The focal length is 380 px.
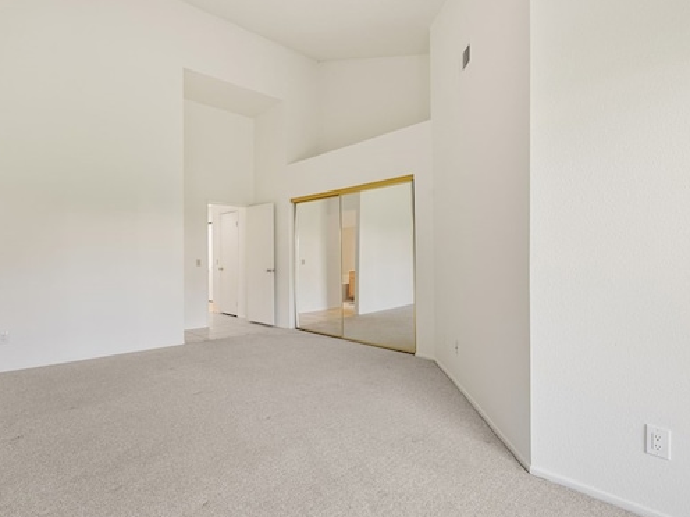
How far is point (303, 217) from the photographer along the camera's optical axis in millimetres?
6105

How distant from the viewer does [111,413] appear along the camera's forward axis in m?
2.63

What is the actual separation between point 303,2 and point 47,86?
2.99 m

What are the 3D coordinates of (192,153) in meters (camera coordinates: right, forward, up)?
(-2.44, 6.02, 1.67)

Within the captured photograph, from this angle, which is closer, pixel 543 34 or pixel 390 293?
pixel 543 34

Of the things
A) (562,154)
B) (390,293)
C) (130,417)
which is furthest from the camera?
(390,293)

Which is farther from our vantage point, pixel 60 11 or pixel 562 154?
pixel 60 11

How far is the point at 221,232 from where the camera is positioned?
24.7 feet

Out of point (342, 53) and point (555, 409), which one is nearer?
point (555, 409)

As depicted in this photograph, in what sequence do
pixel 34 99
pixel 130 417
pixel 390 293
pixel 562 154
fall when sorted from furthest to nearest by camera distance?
pixel 390 293, pixel 34 99, pixel 130 417, pixel 562 154

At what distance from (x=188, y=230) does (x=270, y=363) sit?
3075mm

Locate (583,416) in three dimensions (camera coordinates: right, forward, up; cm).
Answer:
(111, 177, -74)

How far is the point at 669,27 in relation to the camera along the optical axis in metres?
1.58

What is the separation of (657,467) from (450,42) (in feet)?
11.8

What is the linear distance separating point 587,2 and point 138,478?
3.13m

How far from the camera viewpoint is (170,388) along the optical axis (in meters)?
3.17

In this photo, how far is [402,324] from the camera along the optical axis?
5.04 metres

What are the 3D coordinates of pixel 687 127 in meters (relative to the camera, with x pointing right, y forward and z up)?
(1.35, 1.53, 0.52)

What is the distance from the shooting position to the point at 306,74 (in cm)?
634

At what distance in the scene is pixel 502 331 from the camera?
232cm

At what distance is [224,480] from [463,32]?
3657 millimetres

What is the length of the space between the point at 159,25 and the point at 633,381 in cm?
572

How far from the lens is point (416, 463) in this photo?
6.62ft
